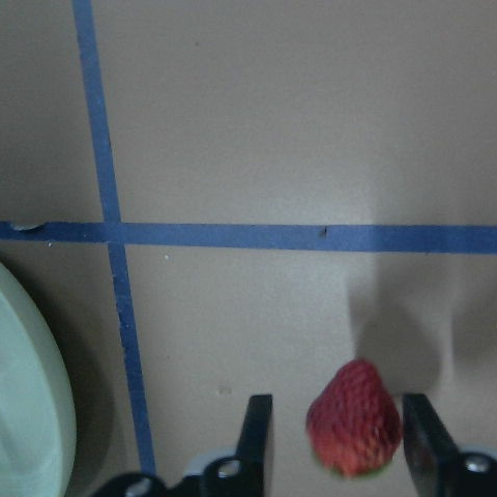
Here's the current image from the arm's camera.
1. Tell me the distance between the camera and the strawberry.
[A] 9.1 cm [B] 15.4 cm
[B]
2. will need to grip the strawberry, how wide is it
[A] 1.0 cm [B] 3.1 cm [C] 1.7 cm [D] 0.5 cm
[B]
